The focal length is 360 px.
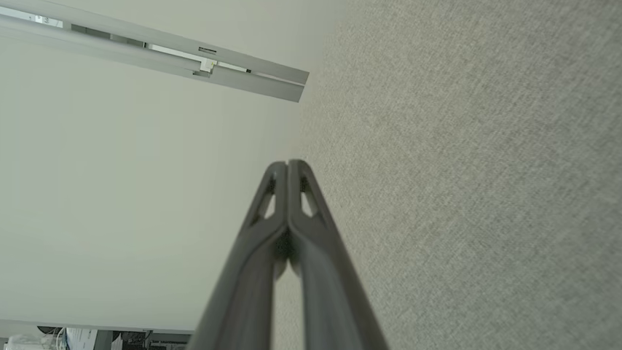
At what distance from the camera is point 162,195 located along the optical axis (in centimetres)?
90.1

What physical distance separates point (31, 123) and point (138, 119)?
22.8 cm

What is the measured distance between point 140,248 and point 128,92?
49.5 cm

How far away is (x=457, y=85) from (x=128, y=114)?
729 millimetres

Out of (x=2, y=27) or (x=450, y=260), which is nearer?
(x=450, y=260)

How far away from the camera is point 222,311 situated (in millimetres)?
62

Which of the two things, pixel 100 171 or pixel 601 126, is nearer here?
pixel 601 126

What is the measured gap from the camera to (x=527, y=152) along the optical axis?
161 millimetres

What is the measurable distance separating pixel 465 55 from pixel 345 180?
0.426ft

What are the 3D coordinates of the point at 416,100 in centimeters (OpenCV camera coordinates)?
(6.5, -4.6, 22.7)

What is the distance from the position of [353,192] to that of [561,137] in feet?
0.487

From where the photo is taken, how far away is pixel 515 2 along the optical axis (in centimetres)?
17.3

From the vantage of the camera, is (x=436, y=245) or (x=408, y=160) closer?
(x=436, y=245)

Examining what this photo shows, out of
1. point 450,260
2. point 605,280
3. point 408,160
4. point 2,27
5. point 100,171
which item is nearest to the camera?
point 605,280

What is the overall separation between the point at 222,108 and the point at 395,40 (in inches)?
22.91

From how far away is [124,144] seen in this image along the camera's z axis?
789 millimetres

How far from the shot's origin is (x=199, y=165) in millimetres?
862

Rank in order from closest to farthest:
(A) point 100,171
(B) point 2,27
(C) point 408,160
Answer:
(C) point 408,160, (B) point 2,27, (A) point 100,171

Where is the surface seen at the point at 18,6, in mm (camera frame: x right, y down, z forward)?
(-526, -301, 570)

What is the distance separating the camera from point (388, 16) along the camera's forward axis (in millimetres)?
275

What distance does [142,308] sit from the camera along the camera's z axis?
1.187 metres

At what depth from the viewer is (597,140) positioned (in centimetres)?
13.8

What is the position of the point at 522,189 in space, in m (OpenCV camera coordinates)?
(0.089, 0.006, 0.161)
